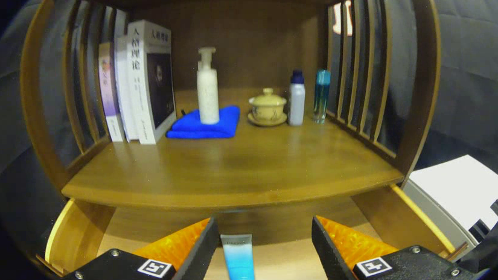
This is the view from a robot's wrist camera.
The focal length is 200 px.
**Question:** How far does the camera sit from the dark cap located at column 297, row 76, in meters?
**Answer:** about 0.399 meters

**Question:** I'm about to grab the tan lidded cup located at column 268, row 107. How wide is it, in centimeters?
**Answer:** about 7.8 centimeters

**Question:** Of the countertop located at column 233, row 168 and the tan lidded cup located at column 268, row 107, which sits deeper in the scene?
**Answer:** the tan lidded cup

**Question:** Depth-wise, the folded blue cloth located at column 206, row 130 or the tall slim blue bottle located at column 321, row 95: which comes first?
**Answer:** the folded blue cloth

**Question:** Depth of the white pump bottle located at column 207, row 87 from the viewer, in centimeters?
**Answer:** about 37.9 centimeters

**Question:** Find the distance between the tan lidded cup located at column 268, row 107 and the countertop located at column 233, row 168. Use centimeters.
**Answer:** about 18.2 centimeters

